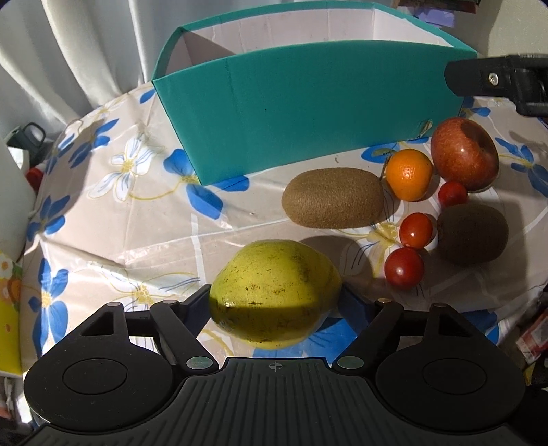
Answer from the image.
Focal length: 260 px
For someone standing behind the camera and looking the same way, is the red apple to their right or left?
right
In a top-to-bottom list of what's in the photo, would the red apple be placed ahead of the yellow-green fruit located at (276, 291)?
yes
Suppose a coordinate system puts the red apple at a higher x than the yellow-green fruit located at (276, 291). Toward which image side, right or left, does x increase?
right
